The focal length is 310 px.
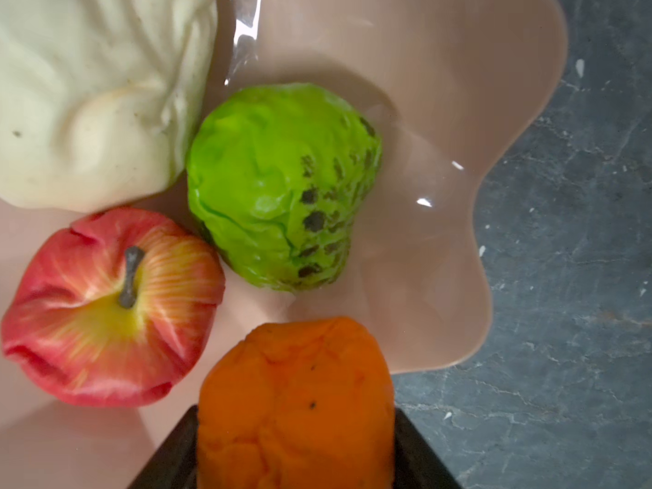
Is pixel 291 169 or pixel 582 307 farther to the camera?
pixel 582 307

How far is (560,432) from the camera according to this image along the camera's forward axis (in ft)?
0.97

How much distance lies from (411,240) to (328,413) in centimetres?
8.7

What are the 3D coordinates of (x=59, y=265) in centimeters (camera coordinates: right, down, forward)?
(-7.8, 0.6, 8.3)

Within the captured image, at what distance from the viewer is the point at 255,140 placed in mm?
86

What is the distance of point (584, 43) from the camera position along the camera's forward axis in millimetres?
180

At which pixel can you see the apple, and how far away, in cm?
[112,303], 8.7 cm

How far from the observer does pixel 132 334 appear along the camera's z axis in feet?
0.28

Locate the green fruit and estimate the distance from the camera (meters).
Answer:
(282, 184), 0.084 meters

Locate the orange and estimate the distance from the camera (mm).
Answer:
(296, 423), 69 mm

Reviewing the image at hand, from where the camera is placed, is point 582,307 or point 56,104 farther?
point 582,307

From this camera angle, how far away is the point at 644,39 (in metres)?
0.19

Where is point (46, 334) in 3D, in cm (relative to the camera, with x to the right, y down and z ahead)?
(-7.8, 2.4, 8.0)

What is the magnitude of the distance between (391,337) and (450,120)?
8.7 centimetres

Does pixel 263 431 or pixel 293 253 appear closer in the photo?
pixel 263 431

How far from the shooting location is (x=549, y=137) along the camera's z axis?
0.634ft

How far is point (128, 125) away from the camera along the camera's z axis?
0.08 meters

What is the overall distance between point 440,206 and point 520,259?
12.1cm

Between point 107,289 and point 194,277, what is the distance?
0.081 feet

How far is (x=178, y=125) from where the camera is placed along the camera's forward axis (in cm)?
9.3
